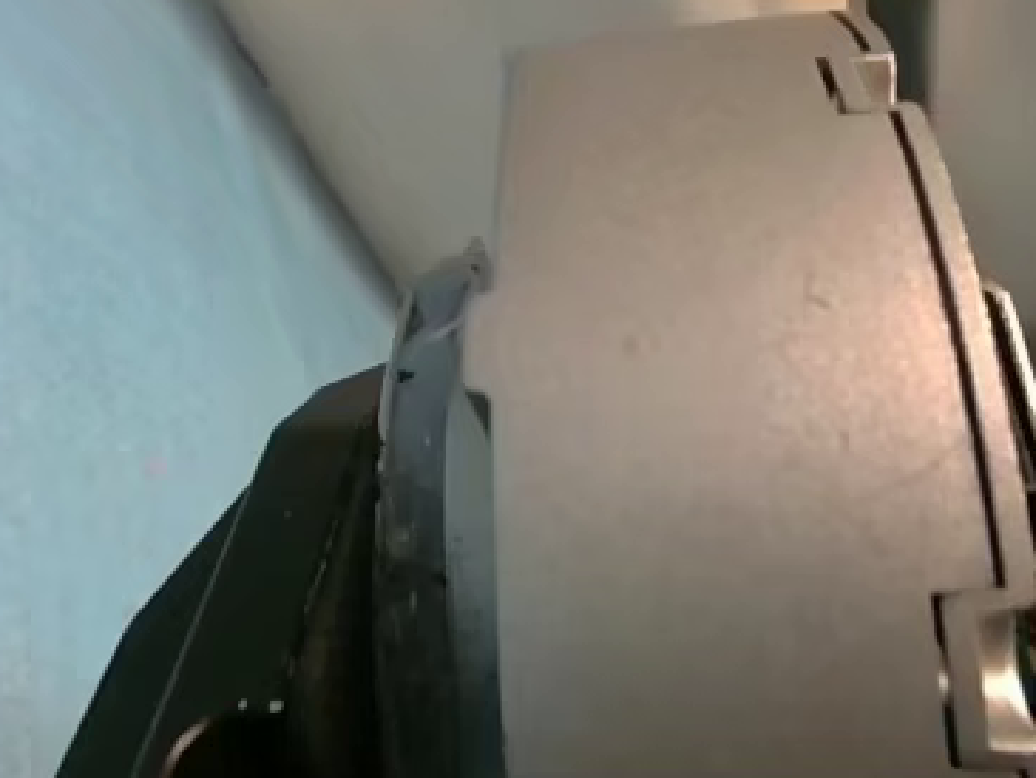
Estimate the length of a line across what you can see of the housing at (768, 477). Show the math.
True size: about 3.1 cm
Edge pixels: (494, 507), (1016, 450)
Apparent size = sqrt((1016 - 494)^2 + (507 - 450)^2) = 525 px
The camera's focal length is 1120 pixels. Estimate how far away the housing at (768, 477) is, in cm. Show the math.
Depth = focal length * true size / apparent size = 1120 * 3.1 / 525 = 6.6 cm
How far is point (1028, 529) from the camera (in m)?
0.064
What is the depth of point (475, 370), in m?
0.068
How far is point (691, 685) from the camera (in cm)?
6.1
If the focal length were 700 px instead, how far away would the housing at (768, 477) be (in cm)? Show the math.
Depth = focal length * true size / apparent size = 700 * 3.1 / 525 = 4.1 cm
